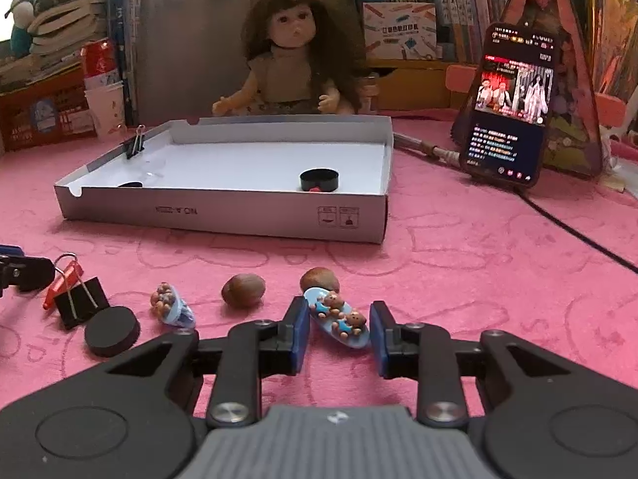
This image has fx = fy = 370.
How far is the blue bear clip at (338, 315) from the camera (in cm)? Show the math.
Actual size ≈ 1.5 cm
Edge pixels: (325, 331), (348, 304)
Apparent size = √((348 - 325)² + (331 - 304)²) = 35 px
Depth = focal length · actual size / apparent size = 370 · 1.5 / 35 = 15.9 cm
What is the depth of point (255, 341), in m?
0.086
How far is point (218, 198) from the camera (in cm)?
24.4
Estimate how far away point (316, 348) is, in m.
0.156
